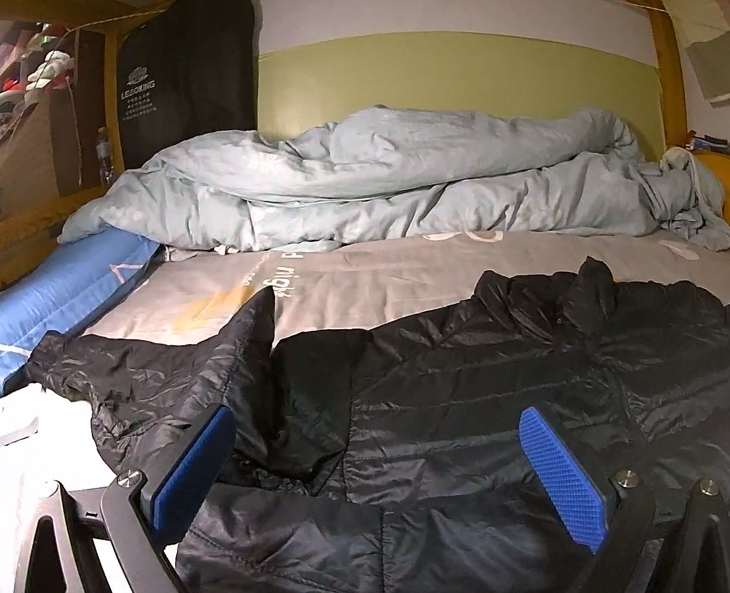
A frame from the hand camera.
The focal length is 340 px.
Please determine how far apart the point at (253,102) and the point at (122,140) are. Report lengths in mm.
491 mm
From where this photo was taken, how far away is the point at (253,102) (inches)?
34.4 in
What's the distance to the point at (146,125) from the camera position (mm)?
834 mm
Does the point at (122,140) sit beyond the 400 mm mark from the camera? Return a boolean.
true
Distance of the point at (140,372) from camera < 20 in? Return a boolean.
true
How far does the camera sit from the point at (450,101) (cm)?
85.0 cm
